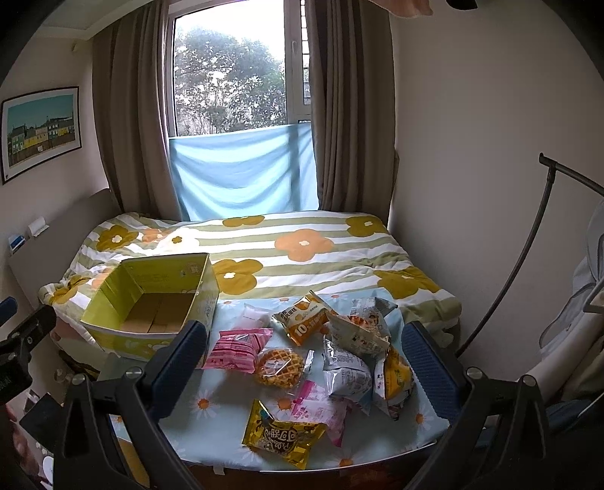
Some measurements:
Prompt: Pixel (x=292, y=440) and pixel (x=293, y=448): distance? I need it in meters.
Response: 0.014m

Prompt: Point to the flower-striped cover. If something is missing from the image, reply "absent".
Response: (x=302, y=244)

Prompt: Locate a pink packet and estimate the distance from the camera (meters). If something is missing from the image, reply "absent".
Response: (x=238, y=348), 0.370m

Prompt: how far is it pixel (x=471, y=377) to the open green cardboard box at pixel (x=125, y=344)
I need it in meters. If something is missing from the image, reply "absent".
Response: 0.512m

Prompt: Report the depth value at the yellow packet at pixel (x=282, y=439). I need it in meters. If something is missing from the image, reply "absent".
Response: 0.257m

